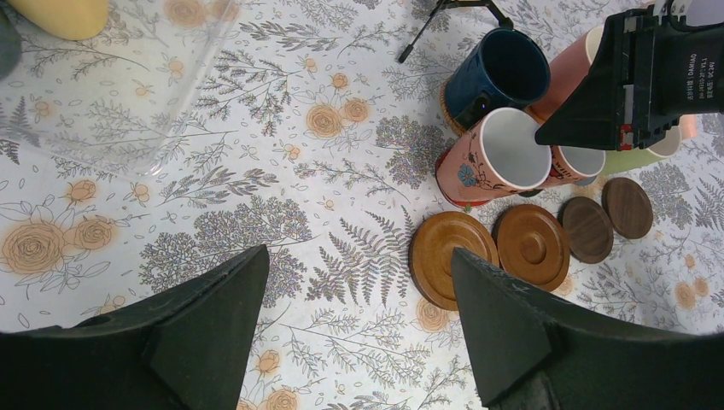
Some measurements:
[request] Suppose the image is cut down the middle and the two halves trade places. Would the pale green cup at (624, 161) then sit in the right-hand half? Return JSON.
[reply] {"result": "no"}
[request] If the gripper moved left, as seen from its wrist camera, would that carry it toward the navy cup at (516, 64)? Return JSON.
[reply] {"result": "no"}
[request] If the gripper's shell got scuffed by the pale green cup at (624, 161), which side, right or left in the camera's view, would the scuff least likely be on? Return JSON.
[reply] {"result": "left"}
